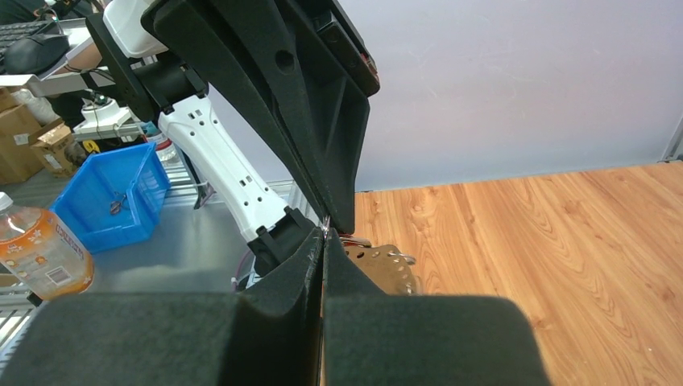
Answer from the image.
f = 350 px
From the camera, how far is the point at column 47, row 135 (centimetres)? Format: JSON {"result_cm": 238.5}
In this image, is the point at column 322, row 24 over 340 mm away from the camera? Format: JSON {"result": false}
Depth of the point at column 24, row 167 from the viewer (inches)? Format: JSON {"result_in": 99.1}
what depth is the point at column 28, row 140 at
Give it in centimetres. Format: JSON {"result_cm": 250.7}
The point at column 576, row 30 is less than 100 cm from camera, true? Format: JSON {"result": true}
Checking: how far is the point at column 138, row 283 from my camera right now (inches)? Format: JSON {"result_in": 23.9}
